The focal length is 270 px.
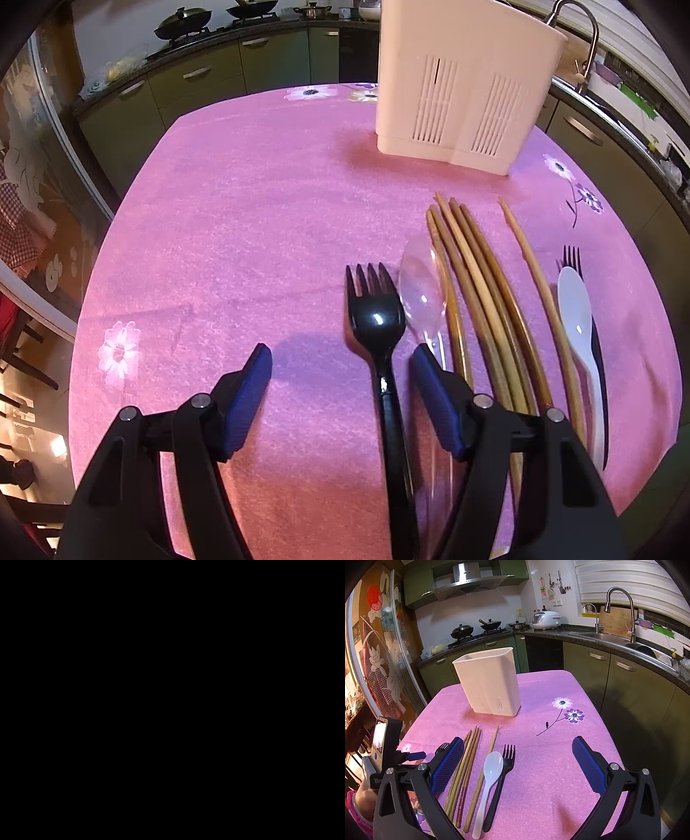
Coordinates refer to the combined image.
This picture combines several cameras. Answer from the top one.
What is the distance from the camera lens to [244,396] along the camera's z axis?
0.260 feet

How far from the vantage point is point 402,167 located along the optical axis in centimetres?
20.4

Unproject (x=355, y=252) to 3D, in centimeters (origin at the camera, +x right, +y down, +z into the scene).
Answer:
(0.6, -1.6, 15.6)

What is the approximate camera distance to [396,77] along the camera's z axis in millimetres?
149

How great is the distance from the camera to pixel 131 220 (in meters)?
0.17

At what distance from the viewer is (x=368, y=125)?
24.7cm

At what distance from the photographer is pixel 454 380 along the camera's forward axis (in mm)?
86

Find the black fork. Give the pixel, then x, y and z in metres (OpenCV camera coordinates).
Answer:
(374,320), at (0.013, 0.018, 0.121)

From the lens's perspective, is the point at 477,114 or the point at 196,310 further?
the point at 477,114

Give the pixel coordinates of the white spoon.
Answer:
(575, 311)

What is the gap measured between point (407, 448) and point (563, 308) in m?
0.13

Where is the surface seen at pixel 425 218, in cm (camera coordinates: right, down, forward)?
(5.5, -4.3, 17.3)

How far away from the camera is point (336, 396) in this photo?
11.4 cm

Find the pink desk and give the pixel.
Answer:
(258, 224)

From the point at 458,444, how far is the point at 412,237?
12.7 cm

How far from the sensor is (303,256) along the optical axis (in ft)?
0.51

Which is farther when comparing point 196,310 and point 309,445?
point 196,310

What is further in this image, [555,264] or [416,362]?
[555,264]

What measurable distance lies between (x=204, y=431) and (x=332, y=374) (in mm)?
69

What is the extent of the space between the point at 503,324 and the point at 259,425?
139 millimetres
